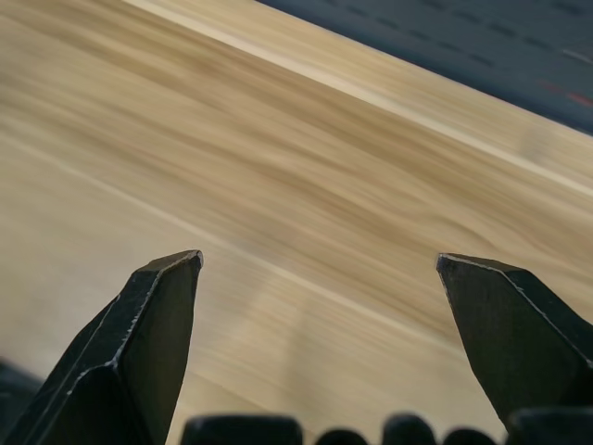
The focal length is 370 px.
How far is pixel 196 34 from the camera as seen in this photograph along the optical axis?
9.90 inches

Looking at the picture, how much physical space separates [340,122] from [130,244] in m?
0.143

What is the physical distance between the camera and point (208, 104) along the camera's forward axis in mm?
226

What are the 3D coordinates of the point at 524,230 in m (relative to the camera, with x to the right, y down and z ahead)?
(0.135, 0.005, 0.211)

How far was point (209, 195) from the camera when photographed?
0.657 ft

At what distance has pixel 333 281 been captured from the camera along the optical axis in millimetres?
188

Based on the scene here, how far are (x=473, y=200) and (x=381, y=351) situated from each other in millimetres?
108

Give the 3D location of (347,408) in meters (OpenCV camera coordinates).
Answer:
(0.025, 0.083, 0.163)

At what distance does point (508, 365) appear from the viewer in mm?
74

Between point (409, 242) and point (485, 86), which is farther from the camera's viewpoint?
point (485, 86)

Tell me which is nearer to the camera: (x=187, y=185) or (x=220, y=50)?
(x=187, y=185)

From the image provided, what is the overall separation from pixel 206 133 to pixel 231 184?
3.8 cm

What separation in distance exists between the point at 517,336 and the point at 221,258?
5.59 inches

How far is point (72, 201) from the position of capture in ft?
0.631

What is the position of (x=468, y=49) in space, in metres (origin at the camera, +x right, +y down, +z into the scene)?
(0.122, -0.120, 0.252)

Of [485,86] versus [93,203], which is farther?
[485,86]

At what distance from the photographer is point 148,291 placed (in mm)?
69

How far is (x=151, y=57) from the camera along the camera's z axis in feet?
0.781

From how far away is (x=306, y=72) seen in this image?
248 mm

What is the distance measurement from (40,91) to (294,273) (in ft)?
0.625

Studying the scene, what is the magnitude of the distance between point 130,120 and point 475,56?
0.235m
